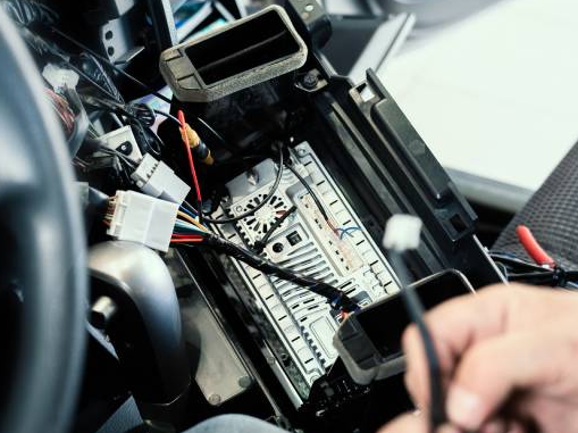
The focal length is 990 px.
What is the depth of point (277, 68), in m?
0.872
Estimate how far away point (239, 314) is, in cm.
88.6
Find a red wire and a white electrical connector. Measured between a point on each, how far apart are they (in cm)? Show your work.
Red wire: pixel (190, 157), depth ≈ 89.5 cm
White electrical connector: pixel (142, 219), depth ≈ 84.0 cm
Difference across the image ≈ 6.9 cm
Depth difference = 89.5 − 84.0 = 5.5 cm
Total distance = √(difference across the image² + depth difference²) = √(6.9² + 5.5²) = 8.8 cm
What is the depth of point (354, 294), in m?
0.868
